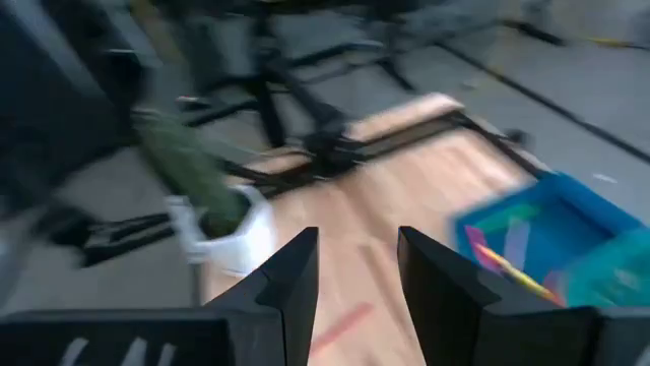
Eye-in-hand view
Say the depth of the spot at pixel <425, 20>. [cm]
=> 338.3
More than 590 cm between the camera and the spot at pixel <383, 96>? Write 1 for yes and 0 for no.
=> 0
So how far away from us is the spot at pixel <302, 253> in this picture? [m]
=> 0.083
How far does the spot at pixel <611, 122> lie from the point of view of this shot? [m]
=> 2.062
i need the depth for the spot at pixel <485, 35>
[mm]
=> 3235
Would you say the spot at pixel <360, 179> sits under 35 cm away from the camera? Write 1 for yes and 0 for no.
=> 0
